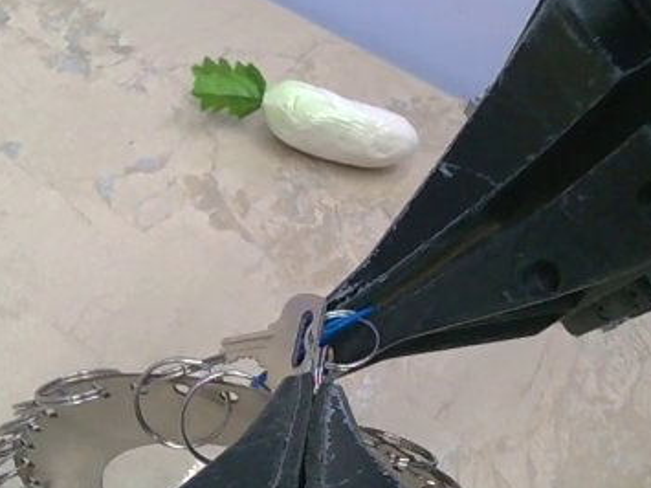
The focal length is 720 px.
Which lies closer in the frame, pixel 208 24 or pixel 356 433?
pixel 356 433

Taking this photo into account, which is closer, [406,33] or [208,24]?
[208,24]

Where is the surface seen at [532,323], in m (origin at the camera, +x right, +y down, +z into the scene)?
(0.060, 0.023, 0.203)

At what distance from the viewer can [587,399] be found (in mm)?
504

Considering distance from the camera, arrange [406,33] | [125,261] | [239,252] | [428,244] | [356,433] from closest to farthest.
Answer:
[356,433] < [428,244] < [125,261] < [239,252] < [406,33]

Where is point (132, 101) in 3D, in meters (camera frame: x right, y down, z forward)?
(-0.151, -0.111, 0.574)

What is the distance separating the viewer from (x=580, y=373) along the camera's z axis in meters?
0.52

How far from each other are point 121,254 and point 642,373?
0.40 metres

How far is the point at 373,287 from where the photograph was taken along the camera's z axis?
0.577ft

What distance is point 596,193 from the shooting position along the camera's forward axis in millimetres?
136

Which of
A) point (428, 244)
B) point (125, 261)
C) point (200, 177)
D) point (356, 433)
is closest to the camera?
point (356, 433)

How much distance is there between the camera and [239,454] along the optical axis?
0.10m

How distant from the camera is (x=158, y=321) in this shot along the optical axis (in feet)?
1.46

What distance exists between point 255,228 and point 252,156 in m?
0.08

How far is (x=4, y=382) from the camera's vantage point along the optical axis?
39.0cm

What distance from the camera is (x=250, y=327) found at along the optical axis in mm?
460

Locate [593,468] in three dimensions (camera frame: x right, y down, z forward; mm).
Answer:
(179, 150, 464)

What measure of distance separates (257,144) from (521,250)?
1.470ft

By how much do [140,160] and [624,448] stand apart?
403mm

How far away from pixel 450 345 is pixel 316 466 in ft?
0.36

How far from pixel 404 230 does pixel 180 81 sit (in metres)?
0.48

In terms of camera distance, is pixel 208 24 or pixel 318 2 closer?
pixel 208 24

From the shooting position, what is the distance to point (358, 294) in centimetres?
17.8
